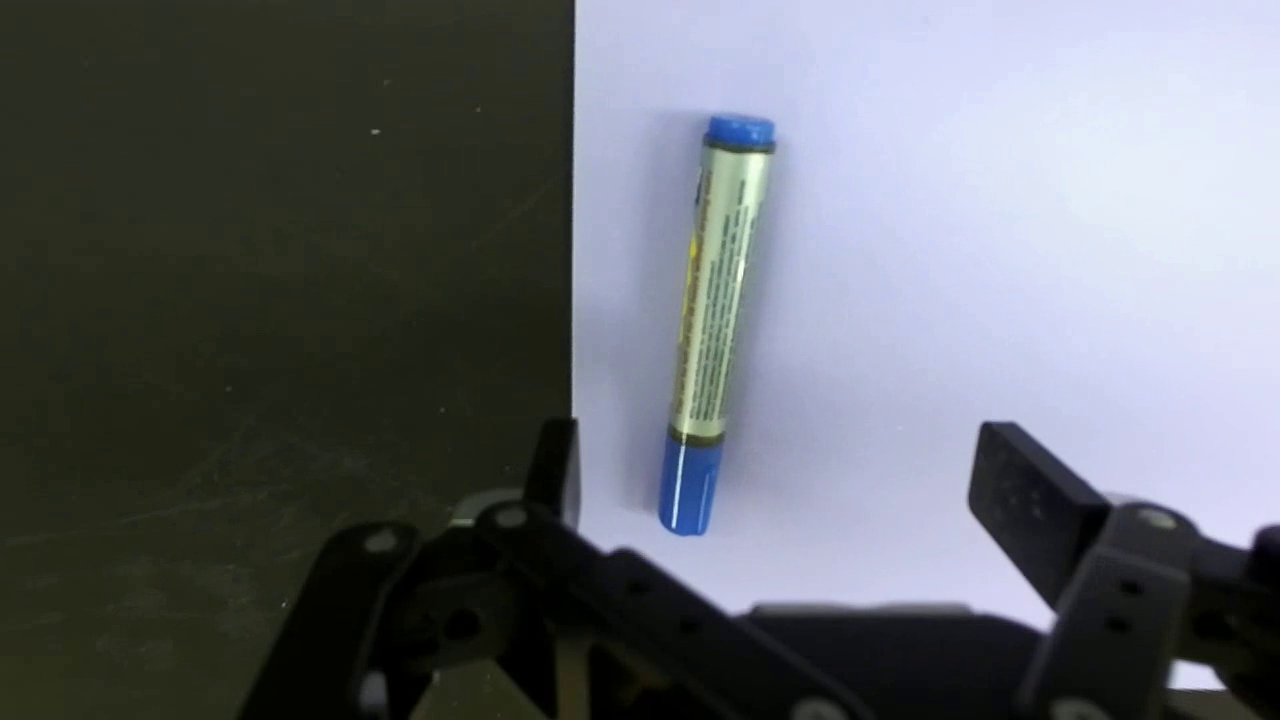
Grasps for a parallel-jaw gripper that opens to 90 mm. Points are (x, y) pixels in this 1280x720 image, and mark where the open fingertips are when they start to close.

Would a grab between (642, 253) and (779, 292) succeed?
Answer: Yes

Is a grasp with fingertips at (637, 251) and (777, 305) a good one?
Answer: Yes

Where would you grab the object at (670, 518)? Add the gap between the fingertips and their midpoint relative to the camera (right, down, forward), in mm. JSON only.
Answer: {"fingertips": [[638, 332], [768, 342]], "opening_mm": 39, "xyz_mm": [18, -8, 217]}

